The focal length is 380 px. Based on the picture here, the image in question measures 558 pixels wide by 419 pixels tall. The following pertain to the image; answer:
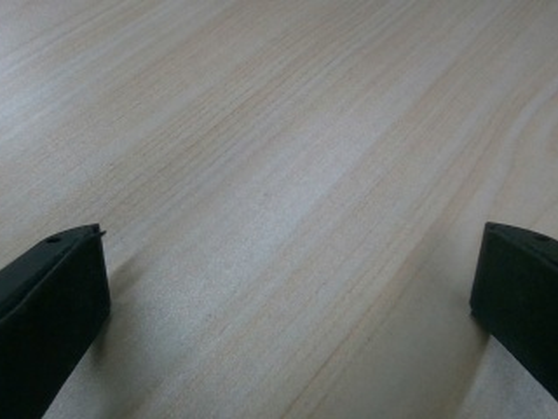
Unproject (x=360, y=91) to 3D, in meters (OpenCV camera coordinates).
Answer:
(0.028, -0.041, 0.134)

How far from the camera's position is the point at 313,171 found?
0.388 ft

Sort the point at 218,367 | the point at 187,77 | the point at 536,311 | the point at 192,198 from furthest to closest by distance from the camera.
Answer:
the point at 187,77
the point at 192,198
the point at 218,367
the point at 536,311

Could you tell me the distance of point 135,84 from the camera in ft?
0.427

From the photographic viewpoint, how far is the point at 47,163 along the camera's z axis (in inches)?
4.50

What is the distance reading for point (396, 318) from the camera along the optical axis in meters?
0.101

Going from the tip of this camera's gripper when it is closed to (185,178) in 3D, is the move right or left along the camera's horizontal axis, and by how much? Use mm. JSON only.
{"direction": "left", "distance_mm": 32}

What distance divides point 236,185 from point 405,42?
3.49 inches

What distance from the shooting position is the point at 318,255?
4.19 inches

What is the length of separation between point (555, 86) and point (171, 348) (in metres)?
0.155

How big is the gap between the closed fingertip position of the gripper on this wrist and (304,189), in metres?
0.014

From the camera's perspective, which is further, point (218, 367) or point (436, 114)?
point (436, 114)

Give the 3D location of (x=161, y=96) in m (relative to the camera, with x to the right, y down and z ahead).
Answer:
(-0.041, -0.039, 0.128)

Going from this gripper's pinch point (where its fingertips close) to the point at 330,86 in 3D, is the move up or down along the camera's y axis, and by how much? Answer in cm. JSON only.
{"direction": "up", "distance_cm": 5.1}

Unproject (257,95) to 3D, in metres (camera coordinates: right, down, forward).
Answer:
(-0.008, -0.040, 0.131)

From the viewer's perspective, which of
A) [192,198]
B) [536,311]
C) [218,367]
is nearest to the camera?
[536,311]

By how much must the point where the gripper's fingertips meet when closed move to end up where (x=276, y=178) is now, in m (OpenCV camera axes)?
(-0.005, -0.017, 0.003)

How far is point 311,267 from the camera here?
4.12 inches

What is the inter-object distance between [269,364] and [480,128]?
102 mm

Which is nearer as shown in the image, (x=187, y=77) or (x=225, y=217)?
(x=225, y=217)

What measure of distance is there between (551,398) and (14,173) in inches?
6.23

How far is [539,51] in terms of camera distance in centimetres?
14.7

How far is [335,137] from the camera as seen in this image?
12.5 cm

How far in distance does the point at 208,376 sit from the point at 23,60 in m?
0.129

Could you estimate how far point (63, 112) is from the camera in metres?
0.123

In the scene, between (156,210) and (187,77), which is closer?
(156,210)

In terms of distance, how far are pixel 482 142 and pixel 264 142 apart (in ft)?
0.234
